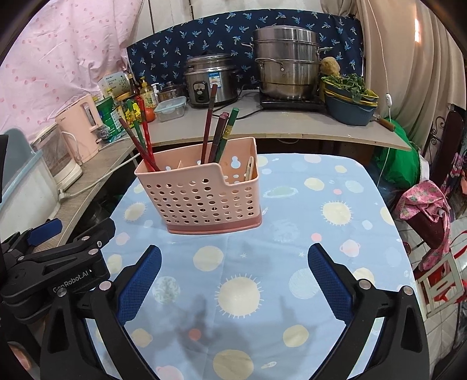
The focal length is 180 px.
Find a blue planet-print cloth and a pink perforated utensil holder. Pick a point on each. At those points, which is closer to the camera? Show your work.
Blue planet-print cloth: pixel (292, 228), depth ≈ 30.4 cm
Pink perforated utensil holder: pixel (201, 196), depth ≈ 26.2 cm
Compare the depths: 26.2 < 30.4
Answer: pink perforated utensil holder
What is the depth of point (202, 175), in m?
0.236
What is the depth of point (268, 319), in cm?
20.2
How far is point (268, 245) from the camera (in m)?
0.287
